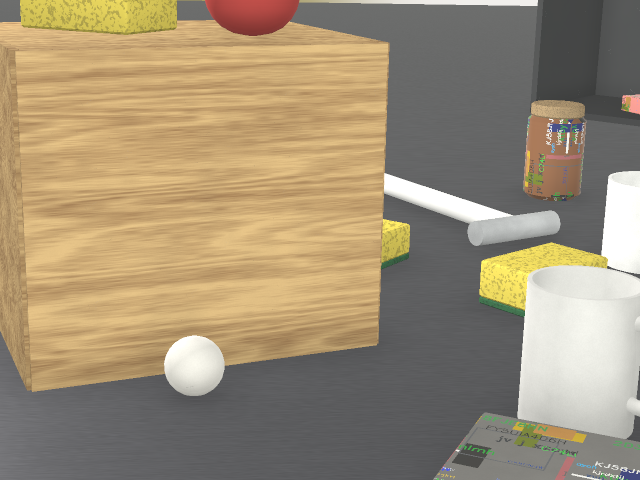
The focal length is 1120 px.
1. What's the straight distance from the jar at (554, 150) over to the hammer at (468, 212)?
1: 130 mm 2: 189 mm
2
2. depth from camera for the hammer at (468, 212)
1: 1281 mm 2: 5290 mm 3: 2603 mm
1
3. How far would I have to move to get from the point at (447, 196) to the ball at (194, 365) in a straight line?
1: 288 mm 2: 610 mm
2
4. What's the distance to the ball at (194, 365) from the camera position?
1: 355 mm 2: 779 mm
2
